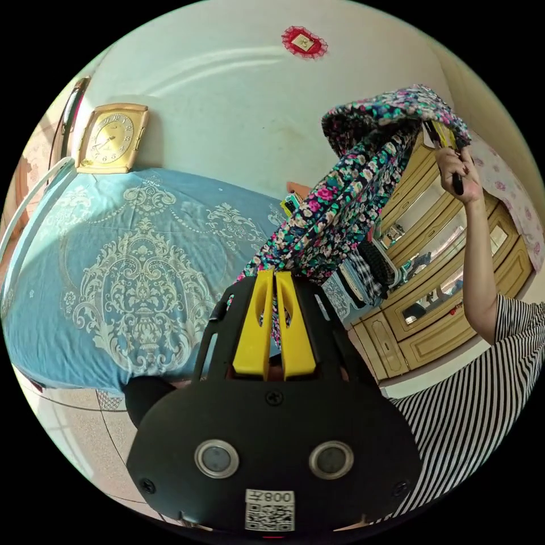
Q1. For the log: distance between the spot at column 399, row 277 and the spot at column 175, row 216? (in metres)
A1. Around 1.829 metres, point to point.

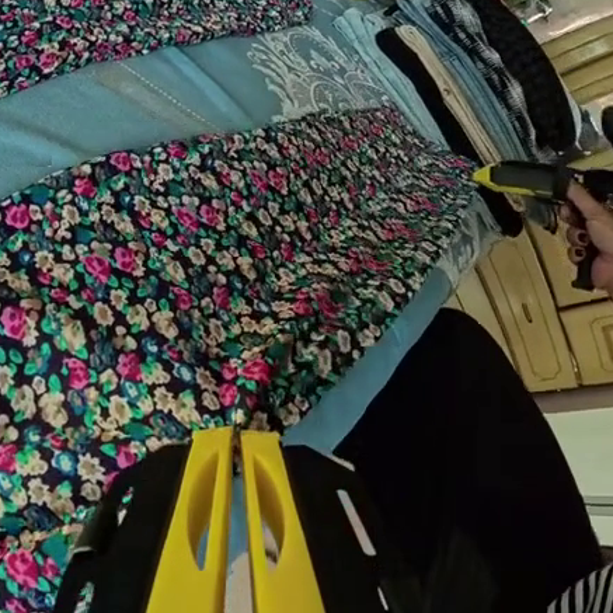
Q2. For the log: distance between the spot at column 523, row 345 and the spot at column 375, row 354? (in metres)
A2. Around 1.615 metres, point to point.

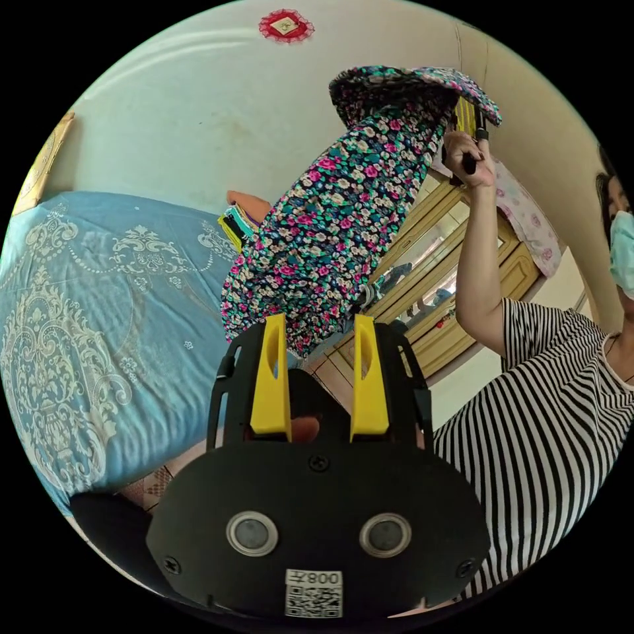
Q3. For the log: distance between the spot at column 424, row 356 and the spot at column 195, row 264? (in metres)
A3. Around 1.708 metres, point to point.

